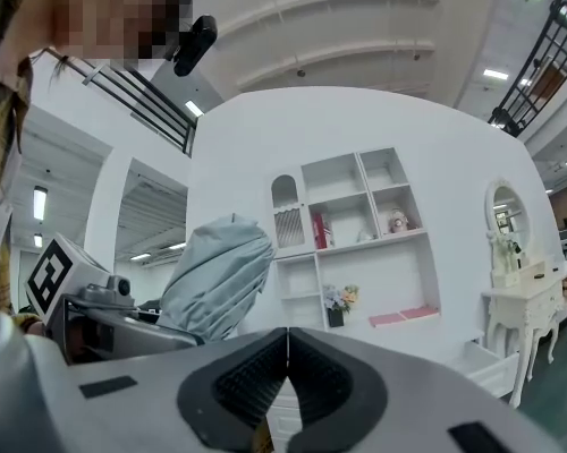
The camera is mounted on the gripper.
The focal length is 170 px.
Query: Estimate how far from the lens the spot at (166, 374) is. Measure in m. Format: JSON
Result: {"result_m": 0.04}
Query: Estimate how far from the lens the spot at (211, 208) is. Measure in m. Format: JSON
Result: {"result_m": 1.68}
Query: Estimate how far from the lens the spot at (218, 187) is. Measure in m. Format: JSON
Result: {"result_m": 1.72}
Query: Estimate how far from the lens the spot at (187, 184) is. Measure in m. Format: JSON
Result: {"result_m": 1.94}
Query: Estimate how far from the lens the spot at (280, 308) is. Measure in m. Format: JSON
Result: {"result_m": 0.97}
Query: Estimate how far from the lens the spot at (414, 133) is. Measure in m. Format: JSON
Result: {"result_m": 1.19}
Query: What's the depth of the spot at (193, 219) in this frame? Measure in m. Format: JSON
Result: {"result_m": 1.75}
